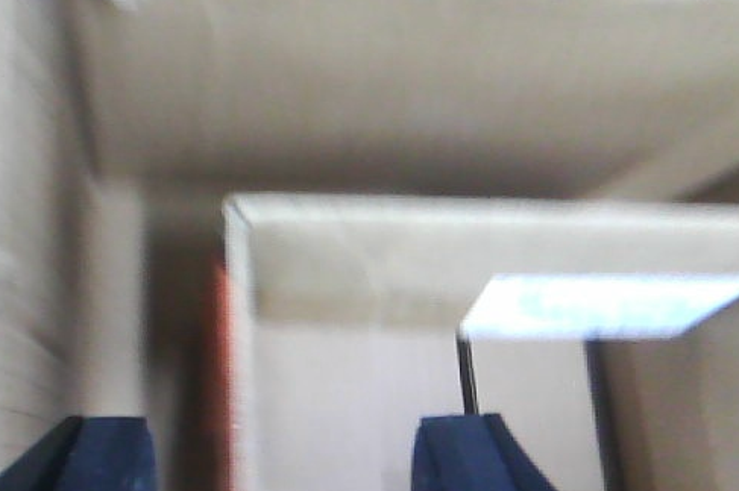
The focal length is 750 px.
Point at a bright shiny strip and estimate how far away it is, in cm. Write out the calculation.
Position in the image: (601, 306)
Edges: (471, 308), (724, 307)
Apparent size = sqrt((724 - 471)**2 + (308 - 307)**2) = 253 px
Real size ~ 10.6 cm
Depth = focal length * real size / apparent size = 750 * 10.6 / 253 = 31.4 cm
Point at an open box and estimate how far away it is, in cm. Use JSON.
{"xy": [243, 375], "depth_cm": 17.9}
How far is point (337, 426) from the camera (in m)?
0.319
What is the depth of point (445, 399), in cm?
33.0
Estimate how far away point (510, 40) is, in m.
0.232
